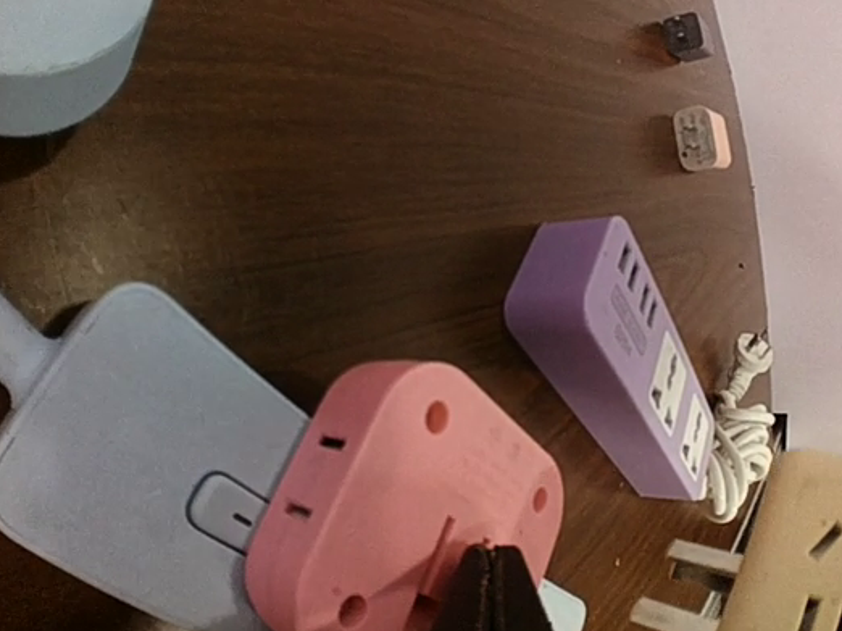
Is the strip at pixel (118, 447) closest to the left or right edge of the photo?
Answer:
left
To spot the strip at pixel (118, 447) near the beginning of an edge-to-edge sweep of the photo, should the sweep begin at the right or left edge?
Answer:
left
